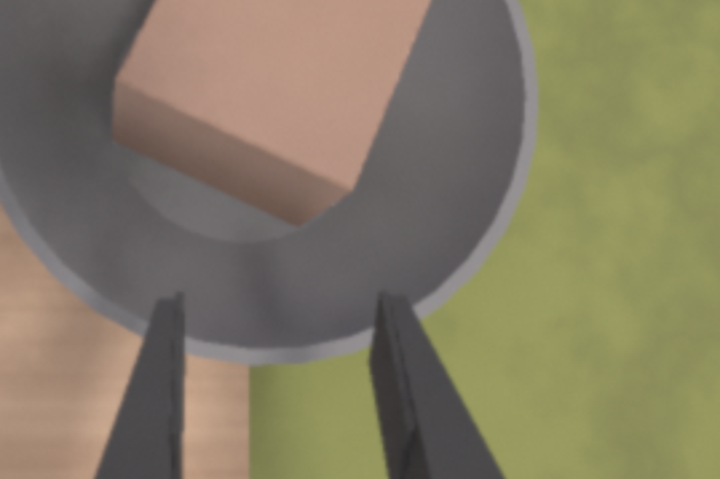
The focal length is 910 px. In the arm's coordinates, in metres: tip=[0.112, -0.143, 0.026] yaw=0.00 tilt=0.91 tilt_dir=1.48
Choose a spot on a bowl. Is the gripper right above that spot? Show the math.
Bowl: at (186, 226)
Spot straight below the gripper: (228, 337)
Gap right in the image ≈ -0.006 m
Gap up in the image ≈ 0.027 m
Image right, in the arm's axes = (cos(yaw), sin(yaw)) = (cos(0.00), sin(0.00)) = (1.000, 0.000)
Image up, in the arm's axes = (-sin(yaw), cos(yaw)) = (0.000, 1.000)
Move = gap right × image right + gap up × image up = -0.006 × (1.000, 0.000) + 0.027 × (0.000, 1.000) = (-0.006, 0.027) m
Goal = tip + move = (0.112, -0.143) + (-0.006, 0.027) = (0.106, -0.116) m
Length of the move = √((-0.006)² + 0.027²) = 0.028 m
Lined up (within 0.02 m)? 0.028 ≥ 0.02, so no
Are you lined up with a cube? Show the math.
Cube: at (268, 54)
Spot straight below the gripper: (228, 337)
Gap right in the image ≈ 0.005 m
Gap up in the image ≈ 0.053 m
Image right, in the arm's axes = (cos(yaw), sin(yaw)) = (cos(0.00), sin(0.00)) = (1.000, 0.000)
Image up, in the arm's axes = (-sin(yaw), cos(yaw)) = (0.000, 1.000)
Move = gap right × image right + gap up × image up = 0.005 × (1.000, 0.000) + 0.053 × (0.000, 1.000) = (0.005, 0.053) m
Goal = tip + move = (0.112, -0.143) + (0.005, 0.053) = (0.117, -0.090) m
Length of the move = √(0.005² + 0.053²) = 0.053 m
Lined up (within 0.02 m)? 0.053 ≥ 0.02, so no
